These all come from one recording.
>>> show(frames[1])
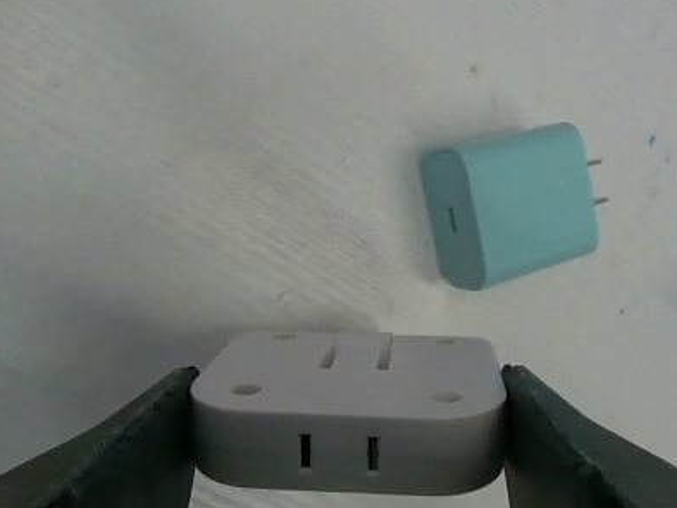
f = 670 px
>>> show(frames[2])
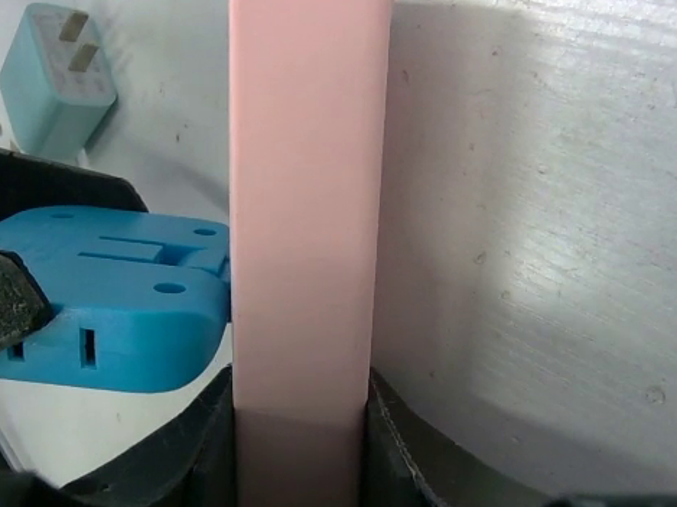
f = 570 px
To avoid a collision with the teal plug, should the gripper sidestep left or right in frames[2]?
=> right
